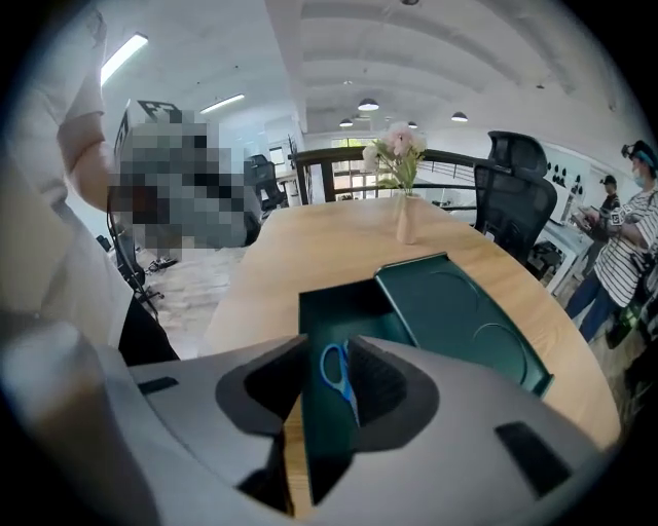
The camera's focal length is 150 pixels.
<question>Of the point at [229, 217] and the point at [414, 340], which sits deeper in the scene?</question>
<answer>the point at [414, 340]</answer>
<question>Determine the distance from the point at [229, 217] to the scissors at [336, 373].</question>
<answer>20.9 centimeters</answer>
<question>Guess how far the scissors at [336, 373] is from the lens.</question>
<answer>17.5 centimeters</answer>
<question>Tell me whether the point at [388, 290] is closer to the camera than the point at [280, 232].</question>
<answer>yep</answer>
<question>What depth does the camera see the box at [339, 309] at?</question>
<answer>24.2 centimeters</answer>
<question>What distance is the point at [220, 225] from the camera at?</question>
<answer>9.3 centimeters</answer>
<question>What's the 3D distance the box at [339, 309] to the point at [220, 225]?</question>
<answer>20.3 centimeters</answer>
